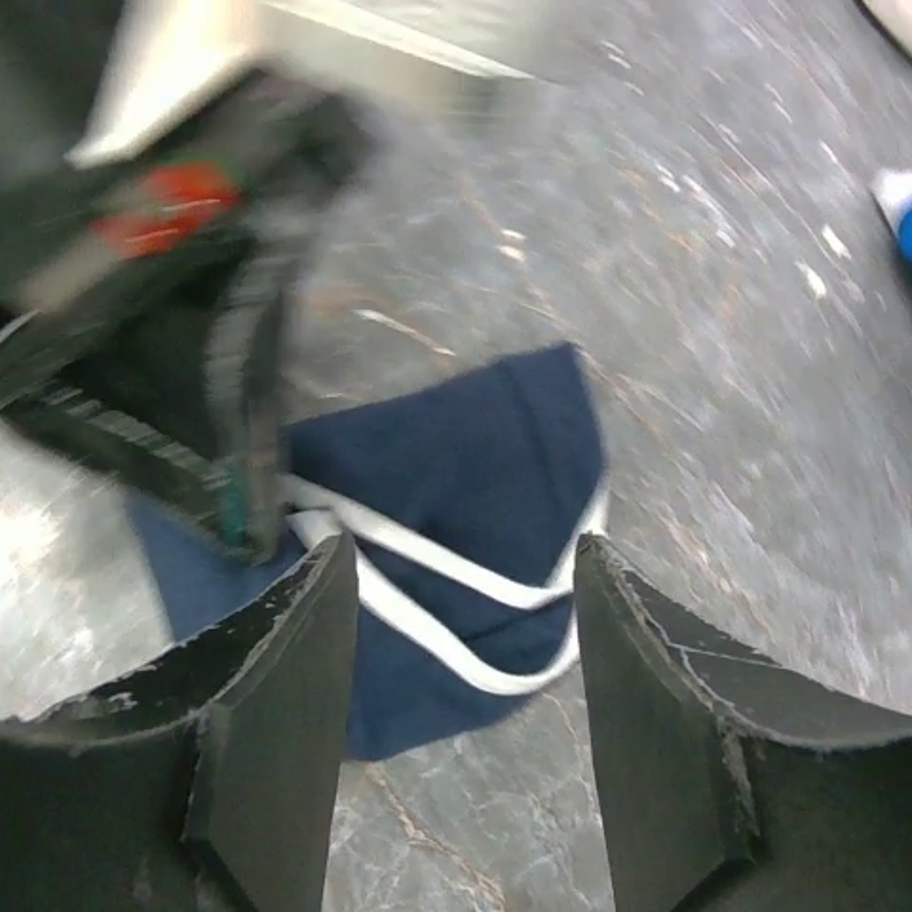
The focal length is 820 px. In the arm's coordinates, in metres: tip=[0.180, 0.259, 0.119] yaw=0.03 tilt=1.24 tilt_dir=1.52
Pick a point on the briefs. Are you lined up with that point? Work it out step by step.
Briefs: at (453, 494)
Where the gripper would land if lowered straight down: (392, 627)
Error right in the picture ≈ 0.017 m
Error up in the picture ≈ 0.043 m
Picture right, in the arm's axes = (cos(yaw), sin(yaw)) = (cos(0.03), sin(0.03)) = (1.000, 0.030)
Picture up, in the arm's axes = (-sin(yaw), cos(yaw)) = (-0.030, 1.000)
Move = error right × picture right + error up × picture up = 0.017 × (1.000, 0.030) + 0.043 × (-0.030, 1.000) = (0.016, 0.044) m
Target = tip + move = (0.180, 0.259) + (0.016, 0.044) = (0.196, 0.303) m
Length of the move = √(0.016² + 0.044²) = 0.047 m
Lined up (within 0.02 m)? 0.047 ≥ 0.02, so no
